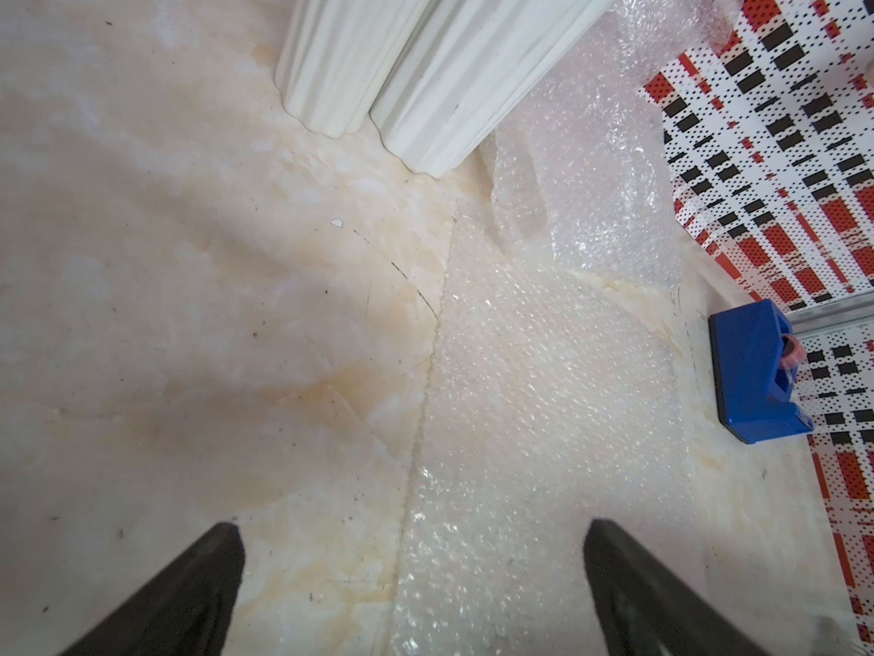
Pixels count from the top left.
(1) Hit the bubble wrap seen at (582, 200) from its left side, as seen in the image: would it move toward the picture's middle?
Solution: No
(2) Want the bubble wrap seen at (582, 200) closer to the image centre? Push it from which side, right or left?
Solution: Right
